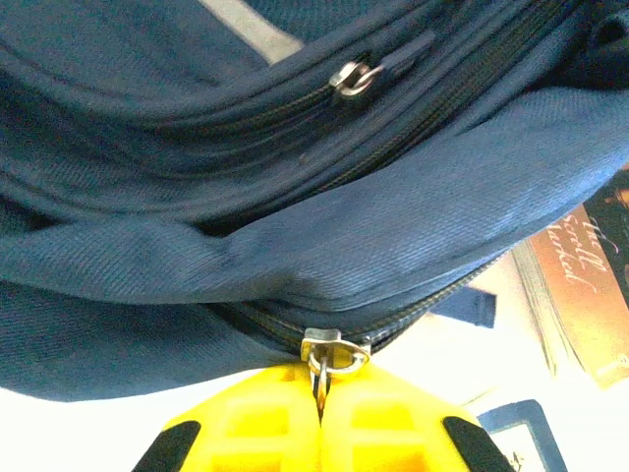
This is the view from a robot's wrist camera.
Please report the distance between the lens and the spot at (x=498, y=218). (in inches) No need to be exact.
3 inches

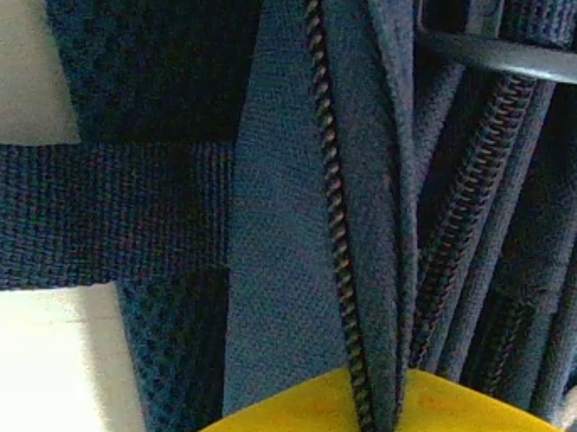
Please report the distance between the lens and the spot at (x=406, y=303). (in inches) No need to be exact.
3 inches

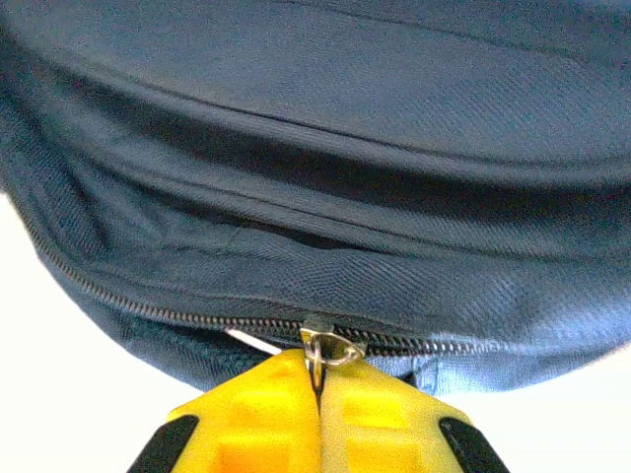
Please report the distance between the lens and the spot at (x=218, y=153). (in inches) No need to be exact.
6 inches

